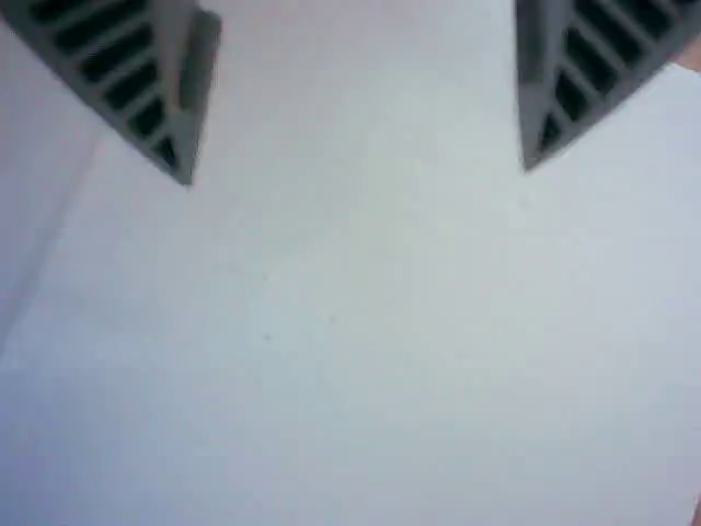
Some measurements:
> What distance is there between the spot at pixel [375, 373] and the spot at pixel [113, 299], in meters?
Roughly 0.130 m
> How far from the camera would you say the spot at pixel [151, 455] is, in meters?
Roughly 0.246 m
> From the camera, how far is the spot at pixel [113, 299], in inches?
Roughly 9.4 in
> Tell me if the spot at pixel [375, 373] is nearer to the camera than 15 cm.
No
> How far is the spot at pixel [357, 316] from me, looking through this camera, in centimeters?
Roughly 23.1 cm
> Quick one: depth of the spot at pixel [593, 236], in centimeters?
Roughly 21.9 cm
